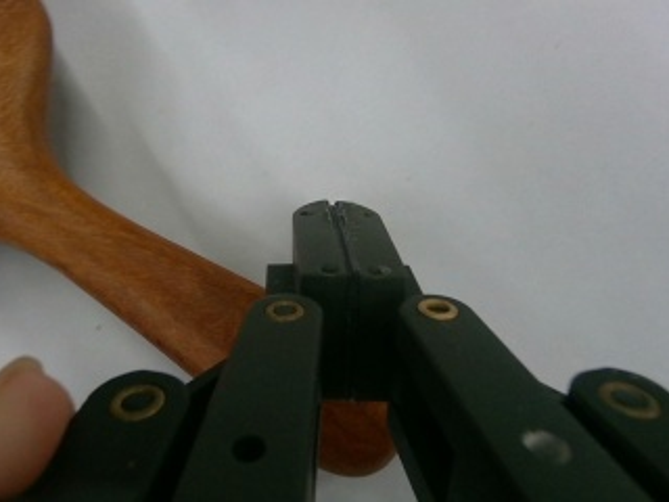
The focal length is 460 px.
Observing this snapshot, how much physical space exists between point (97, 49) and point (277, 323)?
0.105 meters

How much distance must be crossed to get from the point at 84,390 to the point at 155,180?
5.8cm

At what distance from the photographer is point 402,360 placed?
0.262 ft

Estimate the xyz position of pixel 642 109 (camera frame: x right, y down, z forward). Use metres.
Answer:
(0.086, -0.039, 0.133)

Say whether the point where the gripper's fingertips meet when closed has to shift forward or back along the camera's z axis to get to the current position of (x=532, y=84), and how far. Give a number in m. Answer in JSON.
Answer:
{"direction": "forward", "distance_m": 0.019}

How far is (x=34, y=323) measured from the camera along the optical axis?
0.115m

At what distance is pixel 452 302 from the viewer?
0.079m

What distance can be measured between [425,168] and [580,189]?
1.68 inches

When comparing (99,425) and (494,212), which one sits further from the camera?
(494,212)

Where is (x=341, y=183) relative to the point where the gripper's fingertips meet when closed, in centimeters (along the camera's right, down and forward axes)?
(0.2, -2.5, 1.2)

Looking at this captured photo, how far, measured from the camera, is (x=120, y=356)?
0.115 metres

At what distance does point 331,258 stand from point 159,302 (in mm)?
36

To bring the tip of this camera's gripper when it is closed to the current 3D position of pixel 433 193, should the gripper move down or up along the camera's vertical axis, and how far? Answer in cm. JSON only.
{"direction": "up", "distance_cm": 2.2}

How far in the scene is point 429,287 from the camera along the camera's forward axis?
123 millimetres

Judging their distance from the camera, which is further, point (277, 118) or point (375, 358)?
point (277, 118)

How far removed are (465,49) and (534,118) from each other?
2.7 cm

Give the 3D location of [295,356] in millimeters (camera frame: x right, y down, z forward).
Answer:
(-5, 15, 63)

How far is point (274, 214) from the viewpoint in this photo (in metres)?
0.123

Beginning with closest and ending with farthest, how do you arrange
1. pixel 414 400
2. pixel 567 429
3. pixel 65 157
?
1. pixel 567 429
2. pixel 414 400
3. pixel 65 157

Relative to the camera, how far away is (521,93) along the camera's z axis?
0.131m

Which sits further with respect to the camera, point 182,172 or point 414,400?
point 182,172

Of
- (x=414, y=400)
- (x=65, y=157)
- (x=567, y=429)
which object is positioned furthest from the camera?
(x=65, y=157)

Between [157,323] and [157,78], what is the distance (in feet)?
0.241

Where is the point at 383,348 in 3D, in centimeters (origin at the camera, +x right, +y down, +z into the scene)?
(0.9, 1.8, 8.4)

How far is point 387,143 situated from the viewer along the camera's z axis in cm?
12.7

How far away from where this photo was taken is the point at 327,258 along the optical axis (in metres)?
0.086

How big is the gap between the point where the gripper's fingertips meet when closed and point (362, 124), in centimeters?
4.5
